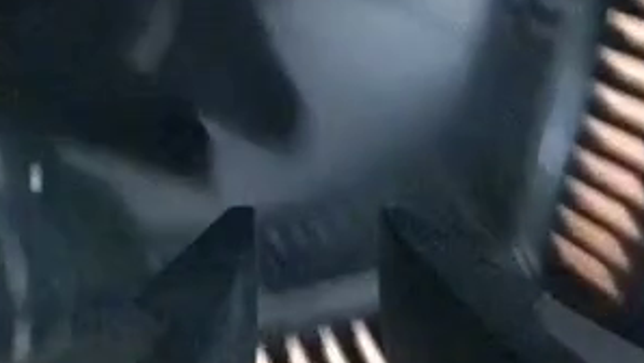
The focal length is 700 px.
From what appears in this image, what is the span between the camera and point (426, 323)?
0.286 feet

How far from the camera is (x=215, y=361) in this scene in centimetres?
6.1

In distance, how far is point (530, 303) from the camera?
0.08 m

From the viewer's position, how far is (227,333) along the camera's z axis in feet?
0.21

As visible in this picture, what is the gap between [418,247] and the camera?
0.09 meters

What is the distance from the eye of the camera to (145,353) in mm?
61

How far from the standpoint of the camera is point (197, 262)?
0.262 feet

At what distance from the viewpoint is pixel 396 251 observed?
9.6 cm
